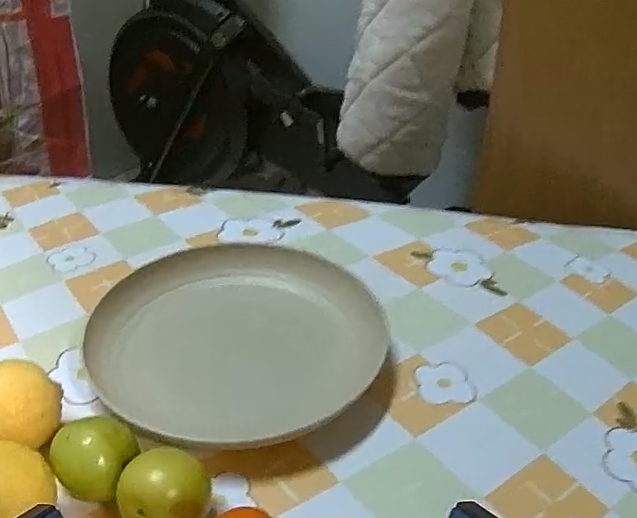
Q1. Is the spot at pixel (357, 92) nearer the camera than the spot at pixel (431, 500), or is it the reverse?
A1. the spot at pixel (431, 500)

Q2. Let me know the depth of the spot at pixel (462, 156).
A2. 1.363 metres

Q3. What distance separates the spot at pixel (52, 157) from the camera?
A3. 1.213 metres

Q4. What's the distance from my viewpoint to the spot at pixel (101, 111)?
A4. 1.620 metres

Q5. From the camera's point of view, which is nearer: the spot at pixel (263, 292) or the spot at pixel (273, 212)?
A5. the spot at pixel (263, 292)

